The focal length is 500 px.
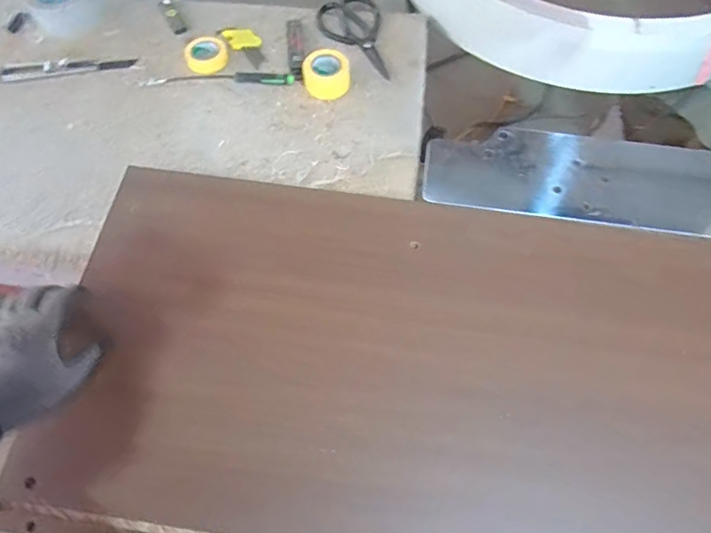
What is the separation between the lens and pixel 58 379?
0.47 m

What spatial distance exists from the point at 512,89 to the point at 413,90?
1.31 metres

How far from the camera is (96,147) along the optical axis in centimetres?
69.5

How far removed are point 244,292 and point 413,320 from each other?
198mm

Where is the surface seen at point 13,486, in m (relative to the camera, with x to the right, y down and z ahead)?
(-0.340, 0.219, 0.495)

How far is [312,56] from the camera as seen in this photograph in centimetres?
72.3

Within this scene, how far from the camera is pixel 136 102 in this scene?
74.0cm

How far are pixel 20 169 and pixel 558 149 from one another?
0.74 meters

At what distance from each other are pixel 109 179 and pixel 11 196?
5.26 inches

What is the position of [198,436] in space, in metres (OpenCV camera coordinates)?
(-0.164, 0.178, 0.518)

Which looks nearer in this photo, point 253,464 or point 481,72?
point 253,464

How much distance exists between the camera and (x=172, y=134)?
708 millimetres

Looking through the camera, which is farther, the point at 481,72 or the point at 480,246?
the point at 481,72

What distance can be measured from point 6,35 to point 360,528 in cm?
88.5

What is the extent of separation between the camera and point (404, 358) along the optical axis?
0.54 meters

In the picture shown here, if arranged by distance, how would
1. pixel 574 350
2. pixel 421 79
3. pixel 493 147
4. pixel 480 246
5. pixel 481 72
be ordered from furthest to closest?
pixel 481 72, pixel 421 79, pixel 493 147, pixel 480 246, pixel 574 350

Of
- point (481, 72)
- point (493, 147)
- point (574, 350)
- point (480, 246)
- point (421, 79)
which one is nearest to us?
point (574, 350)

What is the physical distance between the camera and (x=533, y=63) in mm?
723

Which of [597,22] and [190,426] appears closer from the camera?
[190,426]

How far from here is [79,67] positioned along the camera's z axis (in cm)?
77.3

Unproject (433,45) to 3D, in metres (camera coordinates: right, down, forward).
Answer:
(0.284, -0.800, 1.797)

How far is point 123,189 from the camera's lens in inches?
25.08

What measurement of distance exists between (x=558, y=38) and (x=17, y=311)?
728mm
